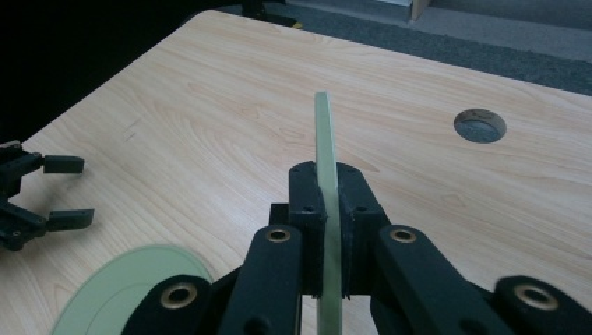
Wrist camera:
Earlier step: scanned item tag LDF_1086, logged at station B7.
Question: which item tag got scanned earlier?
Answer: LDF_1086

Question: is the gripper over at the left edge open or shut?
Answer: It's open, with a gap between its two fingers.

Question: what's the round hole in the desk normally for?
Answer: Passing cables through

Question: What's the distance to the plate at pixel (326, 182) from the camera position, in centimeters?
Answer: 9.5 centimeters

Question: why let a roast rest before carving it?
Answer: Resting helps the meat hold on to its juices when it's cut.

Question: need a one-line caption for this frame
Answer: A black robot gripper holds a thin pale-green item upright over a wood-grain desk.

